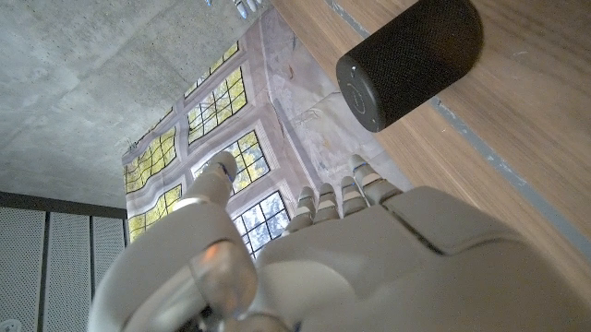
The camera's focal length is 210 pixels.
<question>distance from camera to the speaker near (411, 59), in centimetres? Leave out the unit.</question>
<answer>17</answer>
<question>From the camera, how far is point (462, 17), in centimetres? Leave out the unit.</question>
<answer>17</answer>
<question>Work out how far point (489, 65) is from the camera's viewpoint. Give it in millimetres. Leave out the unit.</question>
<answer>179</answer>
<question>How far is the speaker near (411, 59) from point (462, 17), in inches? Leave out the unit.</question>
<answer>2</answer>
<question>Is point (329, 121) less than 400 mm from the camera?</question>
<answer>No</answer>
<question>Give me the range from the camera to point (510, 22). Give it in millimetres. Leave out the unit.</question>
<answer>150</answer>
